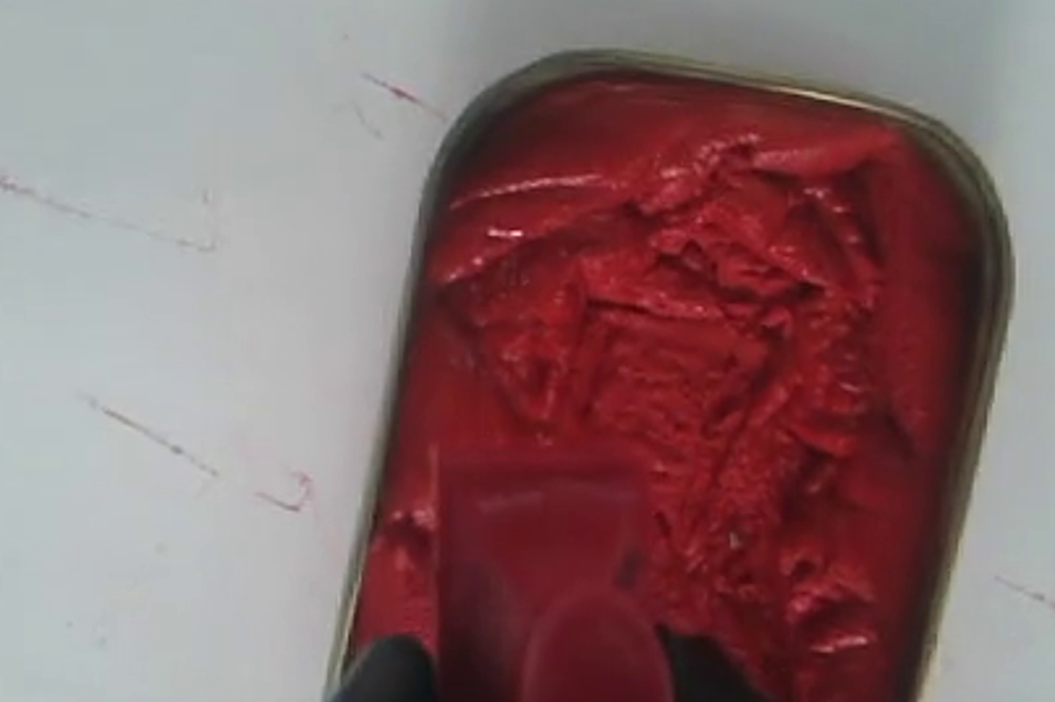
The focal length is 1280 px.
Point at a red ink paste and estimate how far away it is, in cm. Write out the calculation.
Location: (715, 276)
Edges: (405, 373), (945, 476)
Apparent span = √((945 - 405)² + (476 - 373)²) = 550 px
True span ≈ 8.2 cm
Depth = focal length · true span / apparent span = 1280 · 8.2 / 550 = 19.1 cm
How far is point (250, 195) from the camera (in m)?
0.21
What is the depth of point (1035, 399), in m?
0.20
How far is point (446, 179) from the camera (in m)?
0.20
